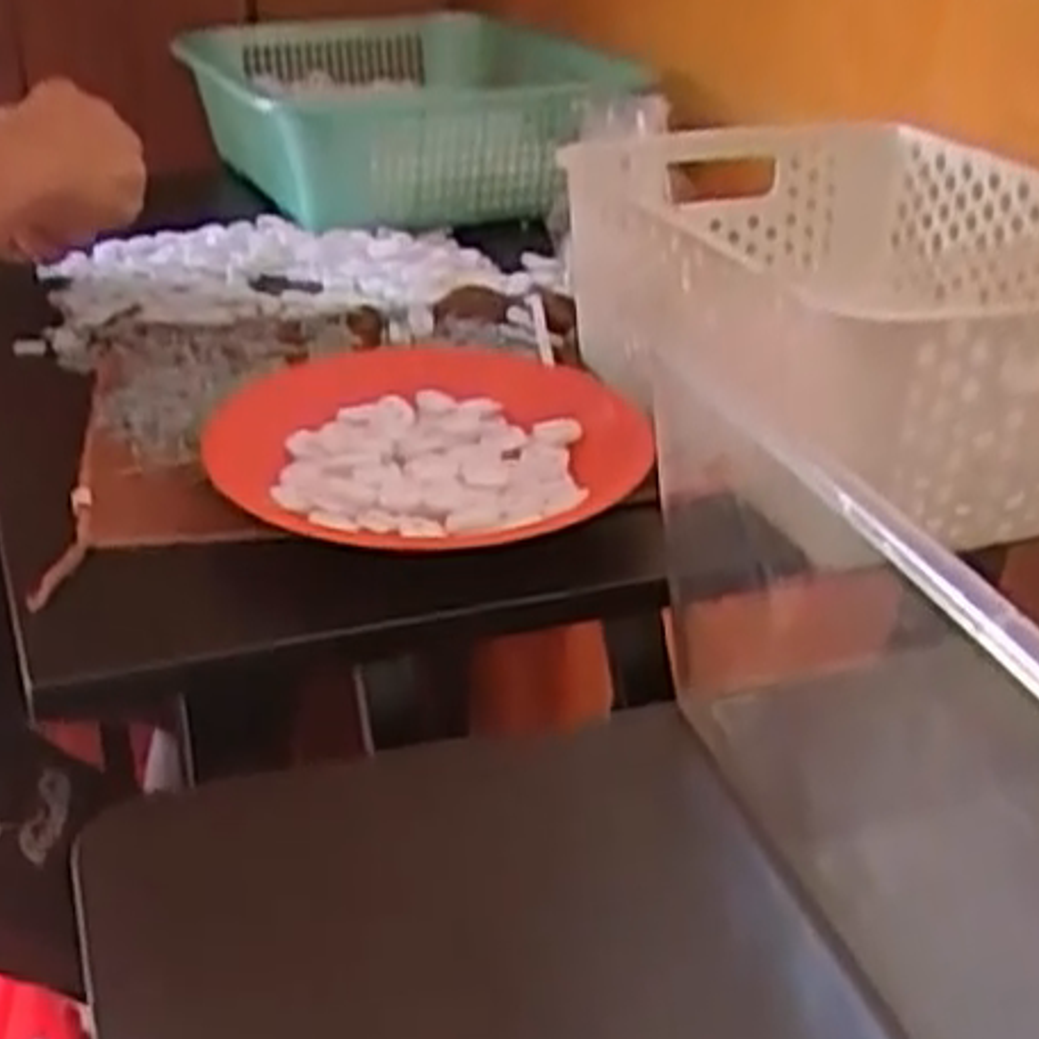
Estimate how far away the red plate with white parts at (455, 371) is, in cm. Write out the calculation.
Endpoints: (201, 450), (654, 450)
Actual size ≈ 20.6 cm
Apparent size = 654 - 201 = 453 px
Focal length ≈ 1480 px
Distance = focal length · actual size / apparent size = 1480 · 20.6 / 453 = 67.3 cm
